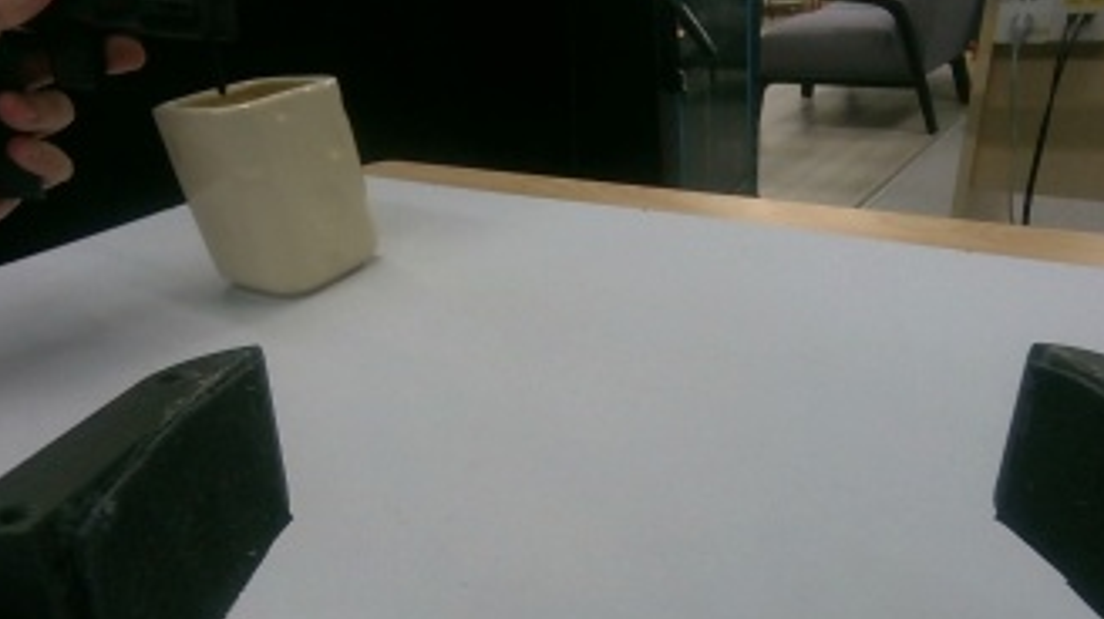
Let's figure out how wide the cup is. 3.8 inches
